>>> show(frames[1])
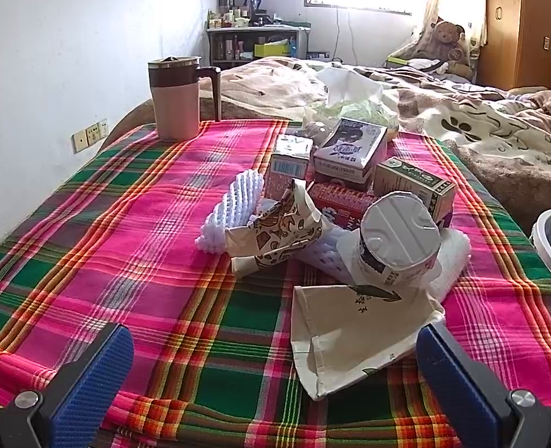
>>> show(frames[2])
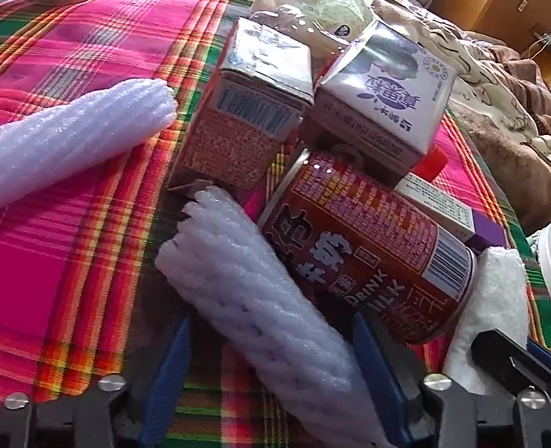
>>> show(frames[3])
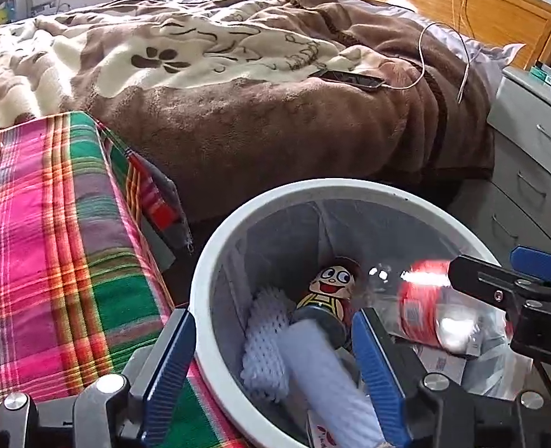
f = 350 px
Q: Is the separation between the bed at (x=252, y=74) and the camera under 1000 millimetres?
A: Yes
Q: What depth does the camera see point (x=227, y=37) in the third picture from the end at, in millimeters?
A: 2307
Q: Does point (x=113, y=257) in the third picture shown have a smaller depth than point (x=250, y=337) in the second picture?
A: No
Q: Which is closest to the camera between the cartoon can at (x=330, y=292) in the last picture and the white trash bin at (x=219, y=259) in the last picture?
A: white trash bin
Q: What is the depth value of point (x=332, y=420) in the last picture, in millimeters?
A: 193
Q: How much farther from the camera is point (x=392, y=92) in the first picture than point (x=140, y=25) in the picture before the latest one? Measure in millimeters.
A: 786
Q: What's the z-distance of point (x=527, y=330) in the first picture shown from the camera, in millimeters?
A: 201
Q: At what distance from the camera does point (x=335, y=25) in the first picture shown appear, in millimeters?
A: 2402
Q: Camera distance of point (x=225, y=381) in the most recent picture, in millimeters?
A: 157
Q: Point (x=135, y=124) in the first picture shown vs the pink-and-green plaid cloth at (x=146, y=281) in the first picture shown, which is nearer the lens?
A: pink-and-green plaid cloth at (x=146, y=281) in the first picture shown
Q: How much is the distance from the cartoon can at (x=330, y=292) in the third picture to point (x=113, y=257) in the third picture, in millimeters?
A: 167
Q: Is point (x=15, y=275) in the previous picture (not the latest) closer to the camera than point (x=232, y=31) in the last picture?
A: Yes
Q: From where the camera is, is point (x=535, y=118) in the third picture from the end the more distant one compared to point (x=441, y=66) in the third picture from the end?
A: No
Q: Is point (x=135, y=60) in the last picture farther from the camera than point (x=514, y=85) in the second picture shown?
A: No
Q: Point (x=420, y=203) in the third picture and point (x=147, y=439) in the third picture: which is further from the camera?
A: point (x=420, y=203) in the third picture
